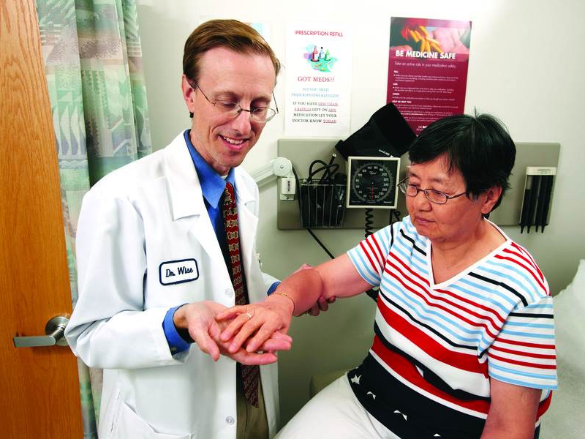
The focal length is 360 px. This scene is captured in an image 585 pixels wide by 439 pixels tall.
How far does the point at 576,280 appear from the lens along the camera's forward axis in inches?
55.8

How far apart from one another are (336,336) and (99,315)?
1.11 metres

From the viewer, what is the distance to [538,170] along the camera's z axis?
1.56 m

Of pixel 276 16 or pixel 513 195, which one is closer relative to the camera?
pixel 276 16

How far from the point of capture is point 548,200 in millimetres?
1589

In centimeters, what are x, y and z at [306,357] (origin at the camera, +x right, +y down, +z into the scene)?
(7, 65, 166)

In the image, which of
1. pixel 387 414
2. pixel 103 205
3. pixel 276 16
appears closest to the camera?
pixel 103 205

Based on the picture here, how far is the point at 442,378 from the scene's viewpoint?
0.89 meters

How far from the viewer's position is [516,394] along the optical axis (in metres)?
0.80

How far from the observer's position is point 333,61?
1400 mm

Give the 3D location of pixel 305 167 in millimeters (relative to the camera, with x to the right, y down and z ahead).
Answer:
(53, -212, 1463)

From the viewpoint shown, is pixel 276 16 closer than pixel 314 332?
Yes

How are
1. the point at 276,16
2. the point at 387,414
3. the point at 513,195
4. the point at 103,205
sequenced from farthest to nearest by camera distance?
the point at 513,195, the point at 276,16, the point at 387,414, the point at 103,205

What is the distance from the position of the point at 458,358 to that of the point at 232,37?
96cm

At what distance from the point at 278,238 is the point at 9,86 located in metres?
1.02

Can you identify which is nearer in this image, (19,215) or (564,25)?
(19,215)

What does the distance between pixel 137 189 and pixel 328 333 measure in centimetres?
114

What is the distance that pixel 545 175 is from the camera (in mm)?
1569

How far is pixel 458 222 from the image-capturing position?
889mm

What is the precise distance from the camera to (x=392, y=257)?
3.55 feet

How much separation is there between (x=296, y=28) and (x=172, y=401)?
4.31 feet

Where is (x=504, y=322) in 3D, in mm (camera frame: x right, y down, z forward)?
(490, 238, 819)

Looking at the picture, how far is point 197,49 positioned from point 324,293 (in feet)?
2.63
